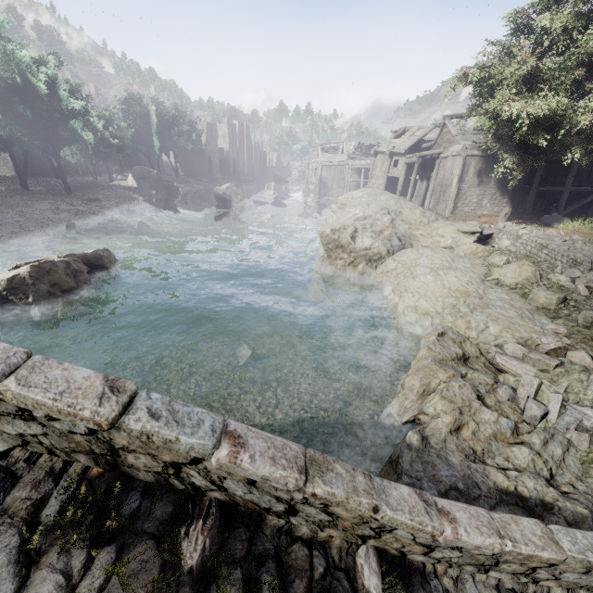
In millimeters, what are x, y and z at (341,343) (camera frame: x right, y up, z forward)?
(1880, -1958, 12406)

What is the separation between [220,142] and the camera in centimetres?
6775

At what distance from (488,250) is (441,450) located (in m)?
11.2

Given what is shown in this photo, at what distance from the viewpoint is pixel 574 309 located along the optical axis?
8.59 metres

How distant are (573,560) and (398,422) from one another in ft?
12.1

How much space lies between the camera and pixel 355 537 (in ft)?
8.90

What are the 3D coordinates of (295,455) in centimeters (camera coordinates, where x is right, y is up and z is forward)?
(-1, -130, 242)

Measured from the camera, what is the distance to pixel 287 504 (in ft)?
8.06

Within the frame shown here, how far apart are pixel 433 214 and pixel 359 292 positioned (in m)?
8.60

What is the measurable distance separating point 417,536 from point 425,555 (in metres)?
0.40

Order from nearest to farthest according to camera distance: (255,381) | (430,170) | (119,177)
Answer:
(255,381)
(430,170)
(119,177)

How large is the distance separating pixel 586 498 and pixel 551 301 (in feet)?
19.7

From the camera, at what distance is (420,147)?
37125mm

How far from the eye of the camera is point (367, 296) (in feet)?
46.0

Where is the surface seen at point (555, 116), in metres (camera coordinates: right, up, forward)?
(12.18, 8.48, 13.95)

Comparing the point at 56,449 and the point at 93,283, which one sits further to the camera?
the point at 93,283

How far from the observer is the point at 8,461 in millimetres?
2047

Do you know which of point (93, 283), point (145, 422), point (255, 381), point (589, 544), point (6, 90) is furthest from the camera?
point (6, 90)

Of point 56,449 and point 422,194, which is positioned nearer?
point 56,449

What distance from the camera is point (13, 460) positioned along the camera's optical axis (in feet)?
6.76

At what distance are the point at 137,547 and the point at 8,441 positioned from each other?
1163mm

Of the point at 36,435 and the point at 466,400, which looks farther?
the point at 466,400

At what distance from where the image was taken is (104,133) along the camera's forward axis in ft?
107
